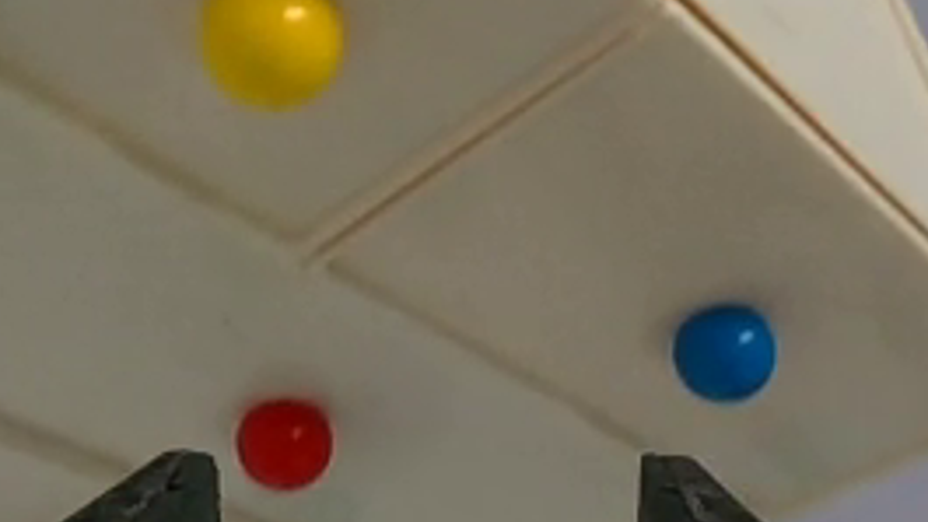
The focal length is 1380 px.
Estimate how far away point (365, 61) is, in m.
0.20
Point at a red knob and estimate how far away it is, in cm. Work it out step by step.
Pixel: (285, 443)
Opposite edges: (236, 444), (334, 444)
Size in pixels = 334 - 236 = 98 px
Actual size ≈ 1.9 cm
Depth = focal length * actual size / size in pixels = 1380 * 1.9 / 98 = 26.8 cm
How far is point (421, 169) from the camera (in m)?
0.22
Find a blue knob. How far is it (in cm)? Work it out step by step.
Pixel: (723, 352)
Opposite edges: (674, 353), (775, 353)
Size in pixels = 775 - 674 = 101 px
Actual size ≈ 1.9 cm
Depth = focal length * actual size / size in pixels = 1380 * 1.9 / 101 = 26.0 cm
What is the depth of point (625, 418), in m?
0.28
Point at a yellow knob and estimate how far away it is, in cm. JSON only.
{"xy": [271, 33], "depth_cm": 18.3}
